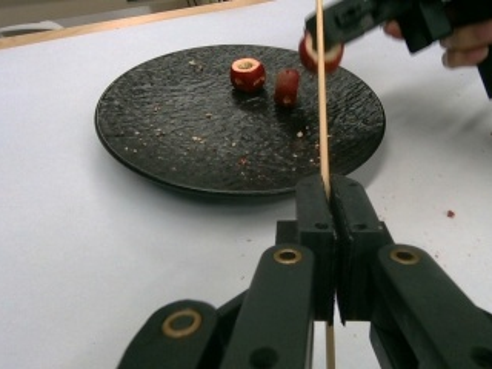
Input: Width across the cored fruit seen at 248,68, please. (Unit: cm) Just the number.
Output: 2.8
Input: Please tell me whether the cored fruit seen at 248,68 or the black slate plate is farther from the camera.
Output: cored fruit
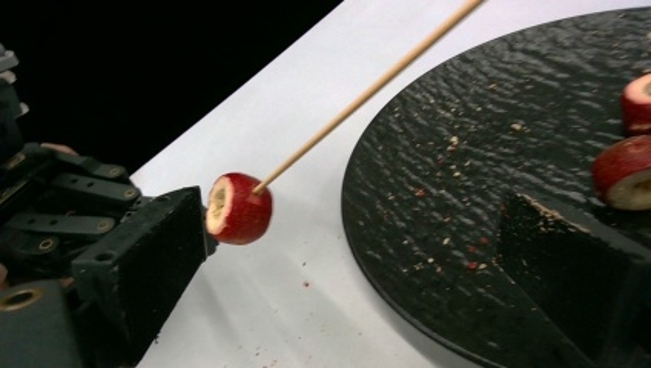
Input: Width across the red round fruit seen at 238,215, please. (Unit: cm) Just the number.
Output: 2.9
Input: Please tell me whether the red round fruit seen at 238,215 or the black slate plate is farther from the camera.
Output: black slate plate
